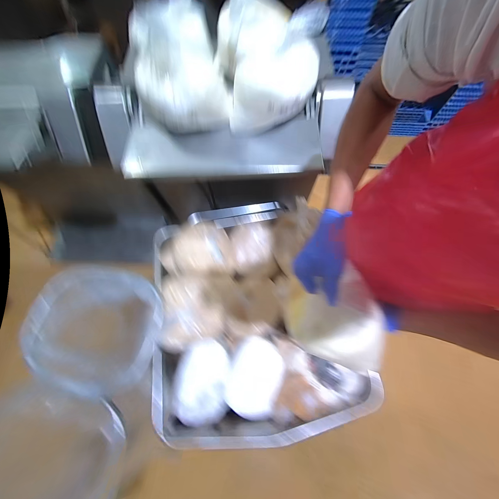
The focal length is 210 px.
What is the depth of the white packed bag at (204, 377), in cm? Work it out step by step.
Endpoints: (203, 339), (199, 426)
Physical size ≈ 31.1 cm
Apparent size = √((203 − 199)² + (426 − 339)²) = 87 px
Distance from the camera = focal length × physical size ÷ apparent size = 210 × 31.1 ÷ 87 = 75.1 cm
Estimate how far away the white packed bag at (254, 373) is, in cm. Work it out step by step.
Endpoints: (264, 338), (242, 418)
Physical size ≈ 29.6 cm
Apparent size = √((264 − 242)² + (418 − 338)²) = 83 px
Distance from the camera = focal length × physical size ÷ apparent size = 210 × 29.6 ÷ 83 = 74.9 cm
